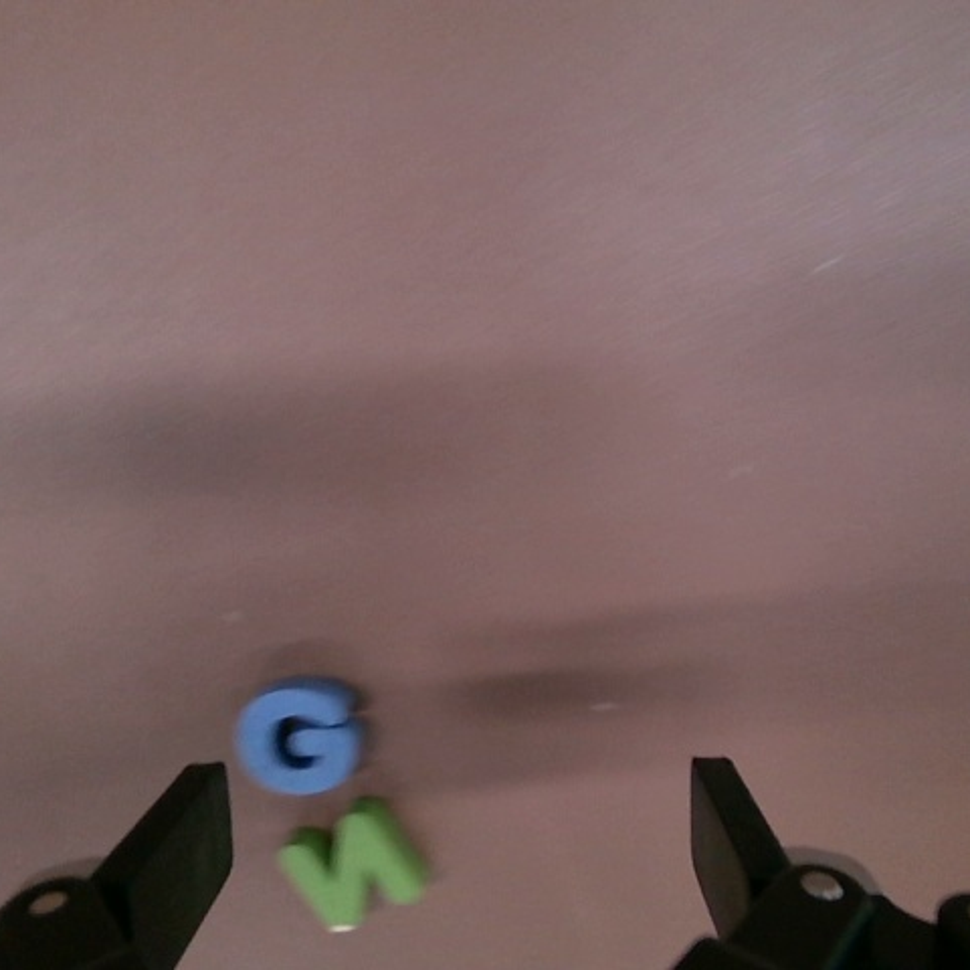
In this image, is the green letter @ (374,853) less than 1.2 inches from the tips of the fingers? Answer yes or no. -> No
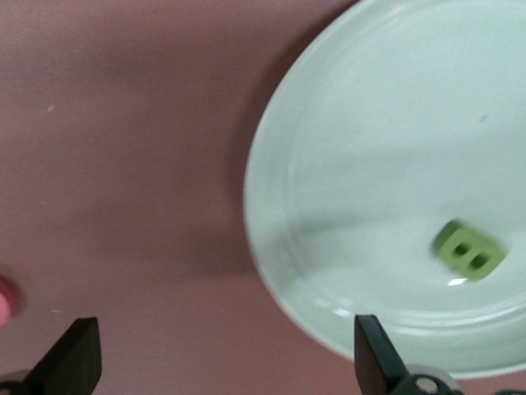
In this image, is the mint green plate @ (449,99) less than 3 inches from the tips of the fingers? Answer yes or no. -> No
